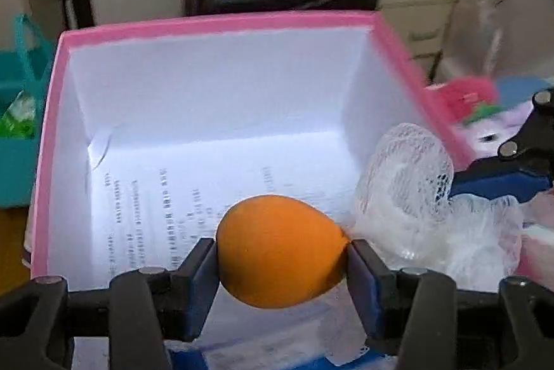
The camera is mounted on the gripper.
Query: Suppose the robot wants the teal bag @ (0, 163) to leave its view as fast as possible. Should it rotate the camera right or left?
Result: right
Query: If air were blown at the teal bag @ (0, 163) from the outside inward toward the photo's middle, which way would the teal bag @ (0, 163) be pushed, left or right?
Result: right
